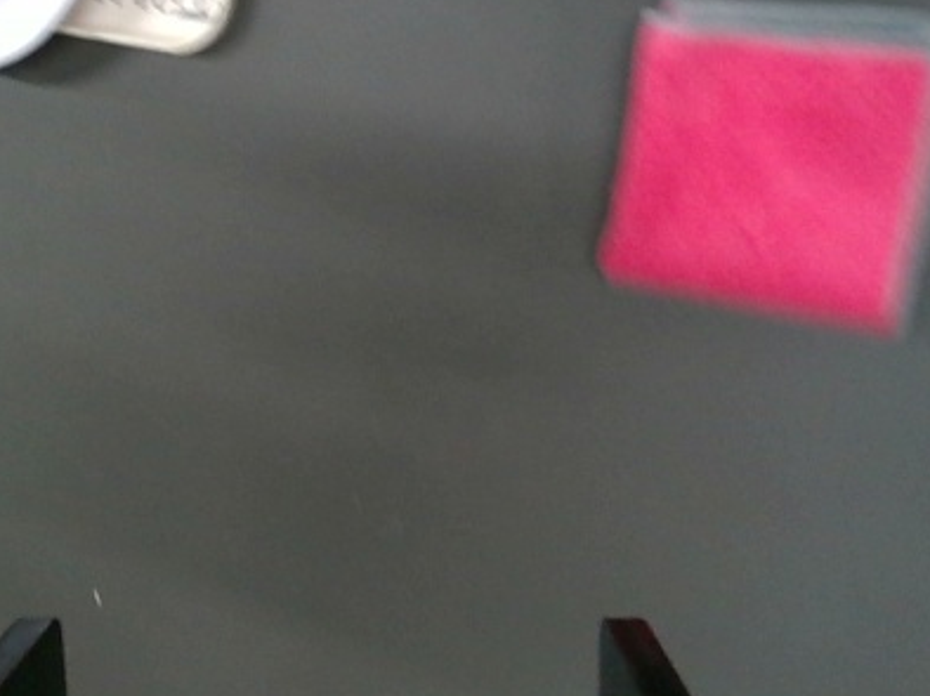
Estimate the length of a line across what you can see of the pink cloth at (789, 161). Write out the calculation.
Actual size ≈ 12.3 cm
Opposite edges: (763, 311), (818, 5)
Size in the image = √((818 - 763)² + (311 - 5)²) = 311 px
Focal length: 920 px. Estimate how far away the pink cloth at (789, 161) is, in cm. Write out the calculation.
Depth = focal length × actual size / size in the image = 920 × 12.3 / 311 = 36.4 cm
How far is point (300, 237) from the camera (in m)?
0.486
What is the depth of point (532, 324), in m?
0.448
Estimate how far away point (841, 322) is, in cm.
39.0
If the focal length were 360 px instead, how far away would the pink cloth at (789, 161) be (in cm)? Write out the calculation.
Depth = focal length × actual size / size in the image = 360 × 12.3 / 311 = 14.2 cm
